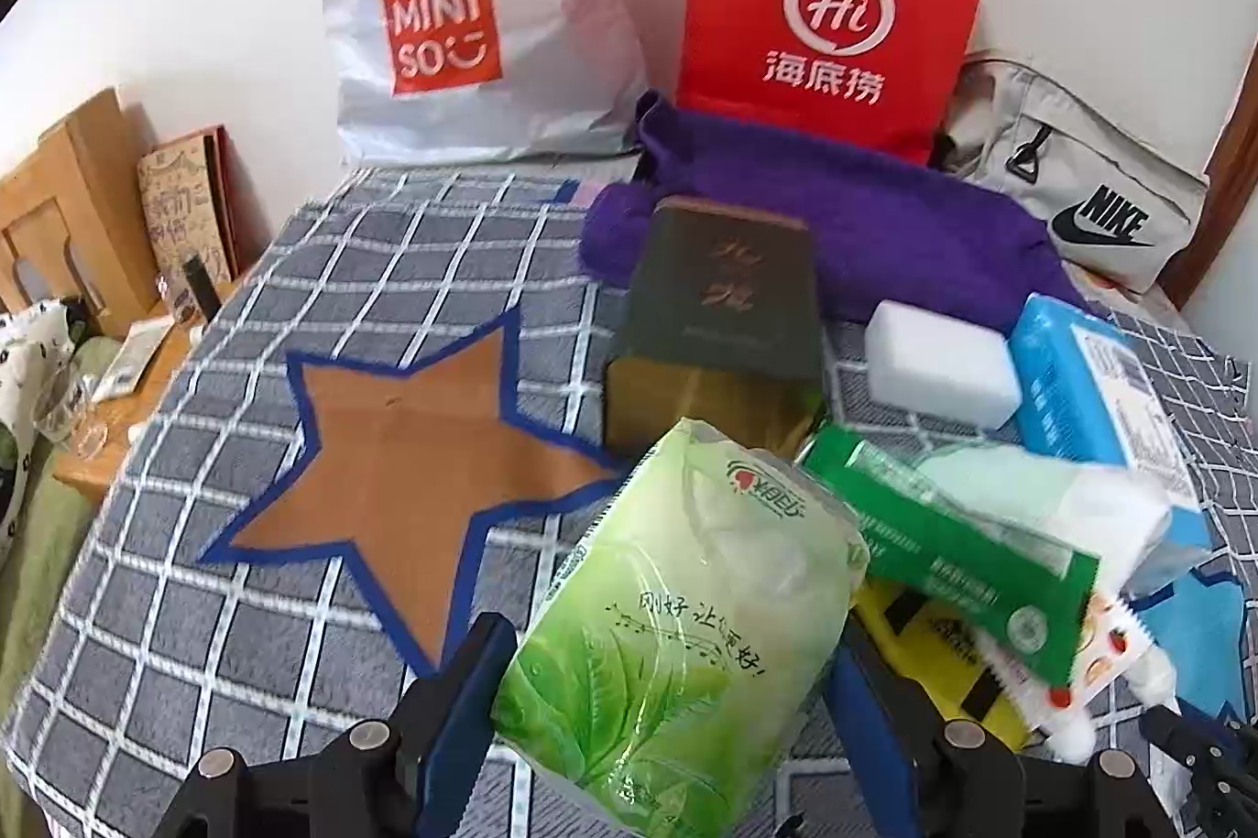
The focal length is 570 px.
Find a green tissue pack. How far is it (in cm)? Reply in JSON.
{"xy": [672, 658], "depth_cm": 9.7}
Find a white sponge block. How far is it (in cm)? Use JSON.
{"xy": [936, 365], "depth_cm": 25.1}
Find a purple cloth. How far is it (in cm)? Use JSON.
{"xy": [895, 229], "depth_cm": 37.6}
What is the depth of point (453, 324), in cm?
27.1
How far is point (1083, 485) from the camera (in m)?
0.188
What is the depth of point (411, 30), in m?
0.257
